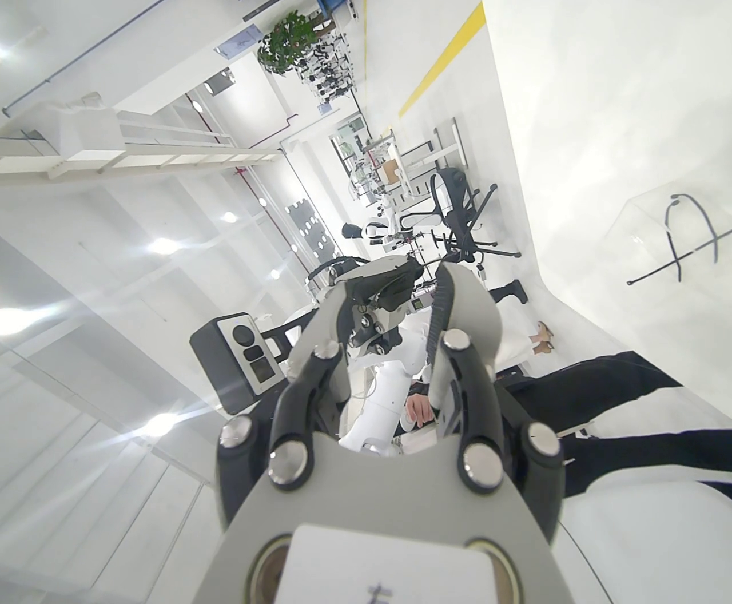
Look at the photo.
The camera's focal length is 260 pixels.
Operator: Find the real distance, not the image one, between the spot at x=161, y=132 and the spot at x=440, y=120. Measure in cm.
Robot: Just about 503.6cm.
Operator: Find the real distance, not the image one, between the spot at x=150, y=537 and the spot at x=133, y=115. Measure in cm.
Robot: Just about 631.7cm.
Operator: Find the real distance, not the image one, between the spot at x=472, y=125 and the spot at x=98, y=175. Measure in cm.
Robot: Just about 544.7cm.
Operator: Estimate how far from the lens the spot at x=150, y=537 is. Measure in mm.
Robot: The camera is 3333mm from the spot at x=150, y=537.
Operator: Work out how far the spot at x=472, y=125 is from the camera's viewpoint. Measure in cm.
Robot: The depth is 214.5cm.
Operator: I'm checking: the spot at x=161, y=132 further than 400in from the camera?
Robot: Nope
